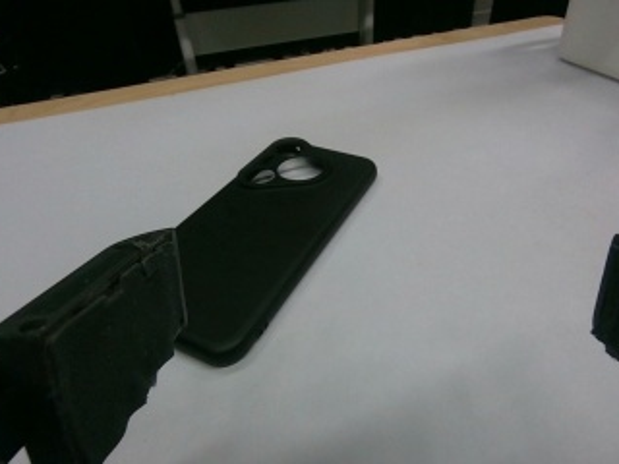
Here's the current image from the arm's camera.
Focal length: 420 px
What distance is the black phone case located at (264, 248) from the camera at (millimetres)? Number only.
216
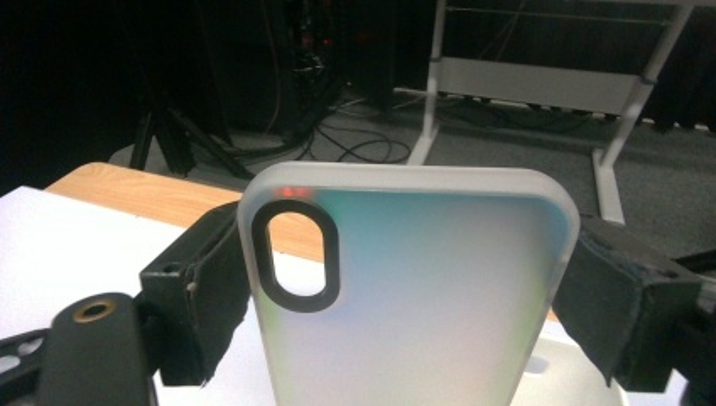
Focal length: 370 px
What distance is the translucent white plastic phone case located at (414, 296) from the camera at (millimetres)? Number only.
77
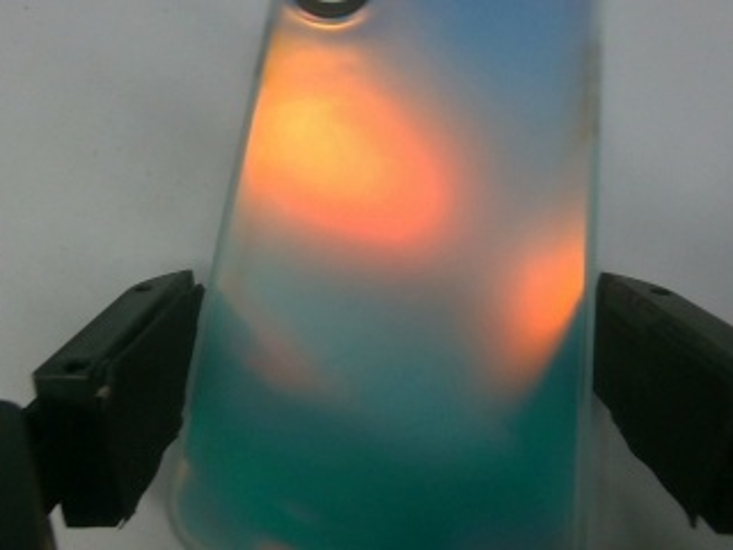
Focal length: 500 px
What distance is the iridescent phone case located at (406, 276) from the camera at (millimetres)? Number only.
92
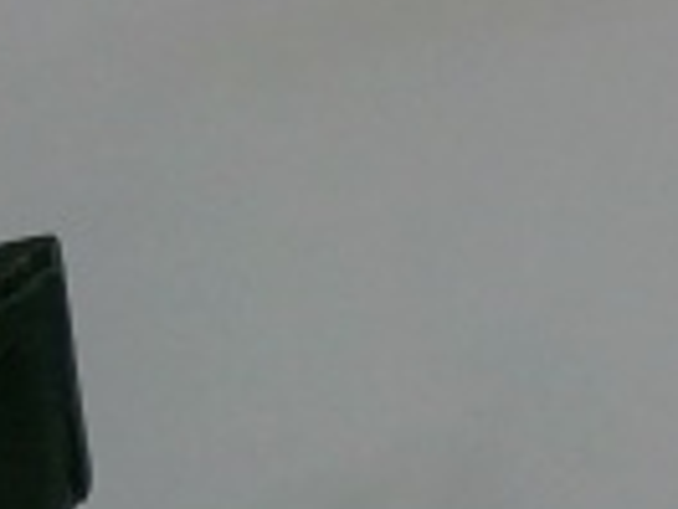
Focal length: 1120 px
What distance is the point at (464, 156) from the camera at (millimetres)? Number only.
249
